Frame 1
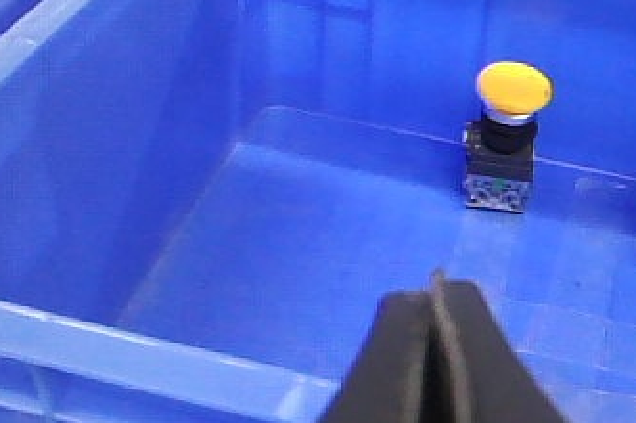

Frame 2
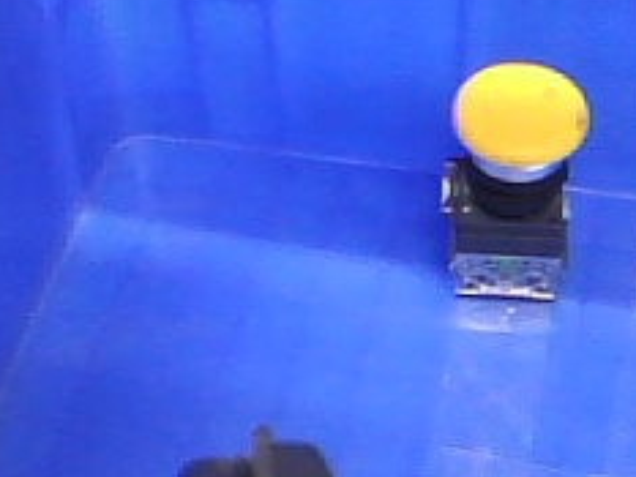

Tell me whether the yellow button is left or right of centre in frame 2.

right

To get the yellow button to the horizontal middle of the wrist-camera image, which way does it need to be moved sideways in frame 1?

left

